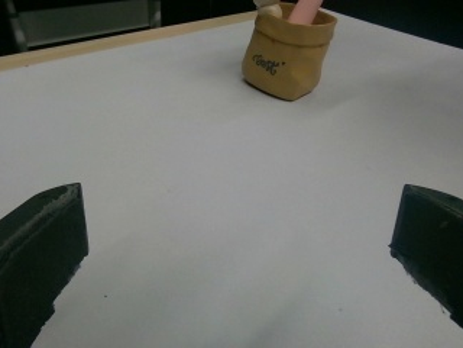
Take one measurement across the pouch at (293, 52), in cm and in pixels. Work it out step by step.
Real size ≈ 7.7 cm
Edge pixels: (250, 39), (322, 61)
Apparent size = √((322 − 250)² + (61 − 39)²) = 75 px
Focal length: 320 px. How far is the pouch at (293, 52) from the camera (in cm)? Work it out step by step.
Depth = focal length × real size / apparent size = 320 × 7.7 / 75 = 32.9 cm
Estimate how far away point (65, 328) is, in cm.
14.5
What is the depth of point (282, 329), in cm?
15.4
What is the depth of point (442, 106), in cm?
36.3
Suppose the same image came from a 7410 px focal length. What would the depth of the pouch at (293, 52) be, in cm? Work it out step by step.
Depth = focal length × real size / apparent size = 7410 × 7.7 / 75 = 760.8 cm
